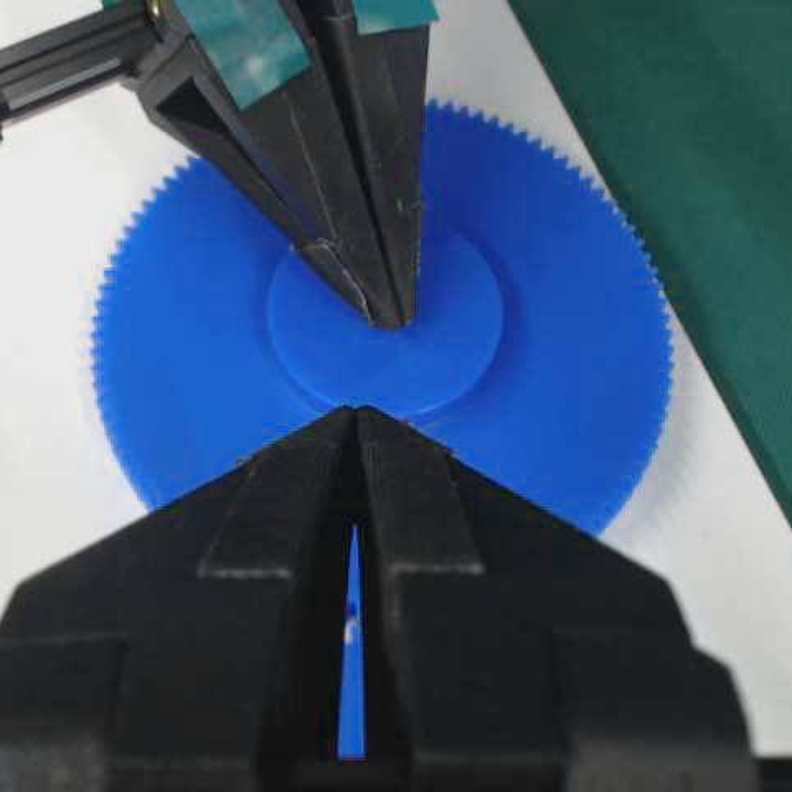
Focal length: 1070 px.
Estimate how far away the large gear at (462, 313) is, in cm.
29.3
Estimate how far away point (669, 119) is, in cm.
36.3
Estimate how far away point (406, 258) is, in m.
0.245
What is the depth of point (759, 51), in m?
0.374
